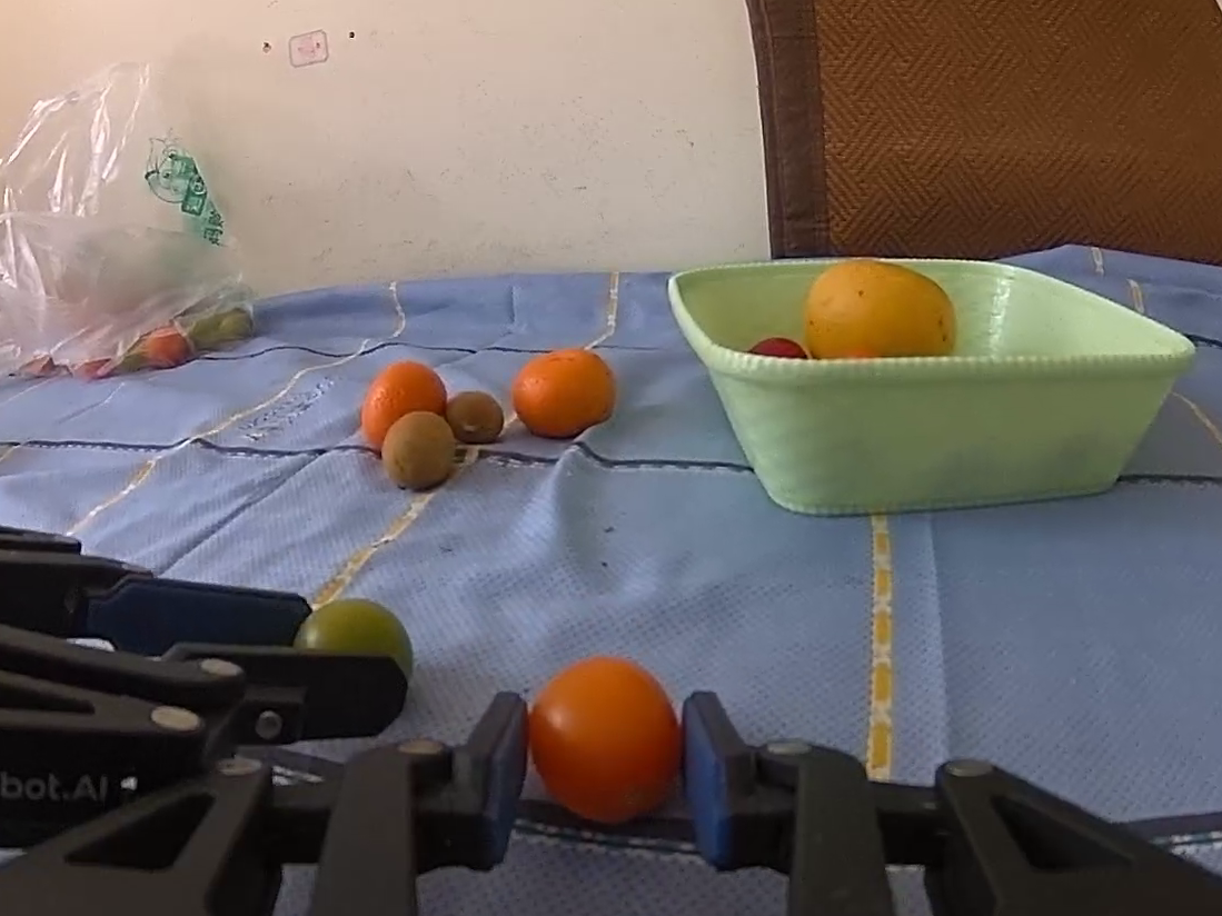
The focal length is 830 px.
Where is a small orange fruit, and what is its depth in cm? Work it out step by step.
Pixel: (565, 392)
Edge pixels: (517, 415), (610, 369)
Apparent span = sqrt((610 - 517)^2 + (415 - 369)^2) = 104 px
True span ≈ 4.1 cm
Depth = focal length * true span / apparent span = 830 * 4.1 / 104 = 32.7 cm
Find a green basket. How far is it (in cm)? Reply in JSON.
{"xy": [1053, 382], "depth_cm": 21.4}
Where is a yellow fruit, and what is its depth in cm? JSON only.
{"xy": [862, 307], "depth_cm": 29.7}
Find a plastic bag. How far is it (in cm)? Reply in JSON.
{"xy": [90, 251], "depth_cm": 50.5}
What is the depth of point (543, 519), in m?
0.263
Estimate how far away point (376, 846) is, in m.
0.074
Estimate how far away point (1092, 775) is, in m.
0.147
